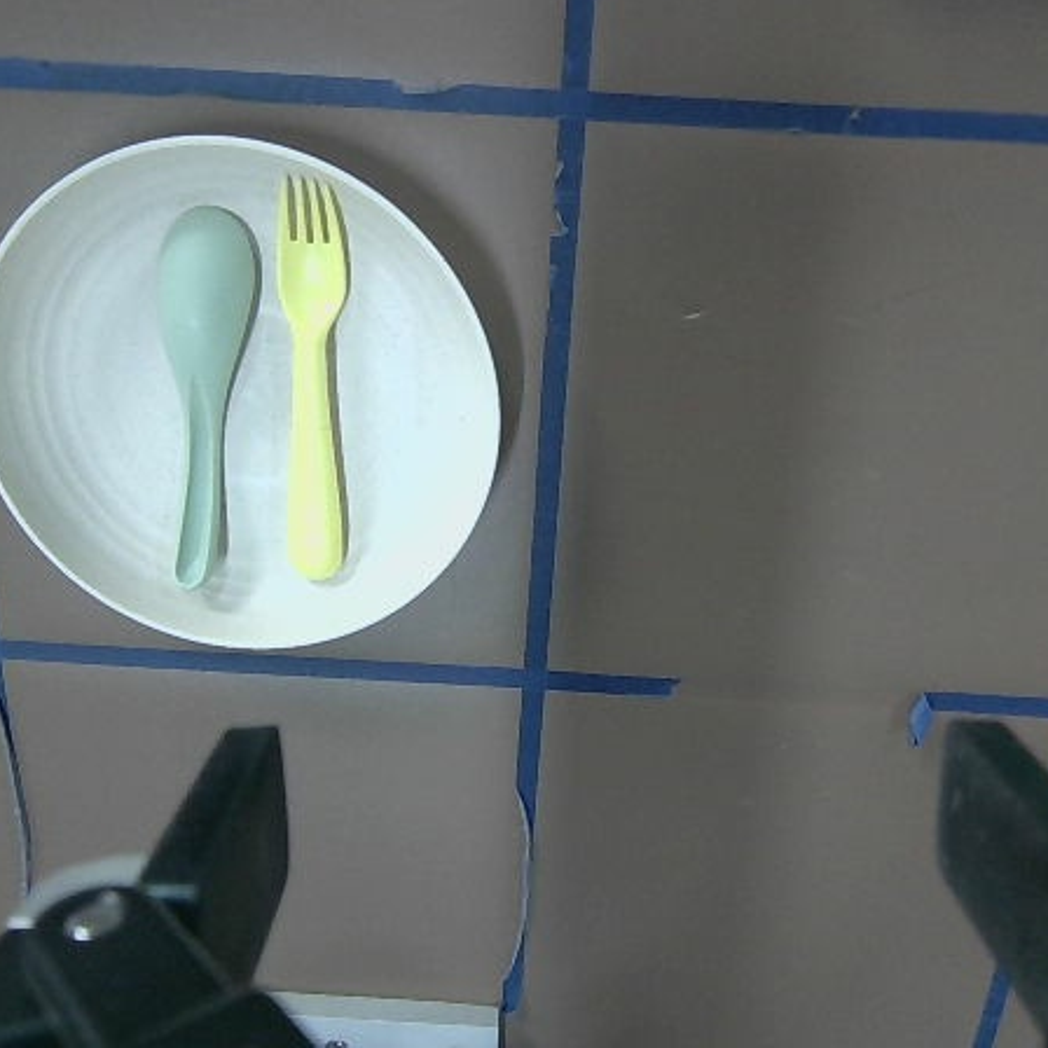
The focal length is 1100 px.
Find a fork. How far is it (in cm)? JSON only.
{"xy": [312, 235], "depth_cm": 39.8}
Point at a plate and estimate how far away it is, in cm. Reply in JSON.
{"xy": [78, 422], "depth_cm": 43.0}
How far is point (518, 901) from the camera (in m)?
0.520
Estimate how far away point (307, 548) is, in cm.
43.8
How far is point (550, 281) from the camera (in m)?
0.413
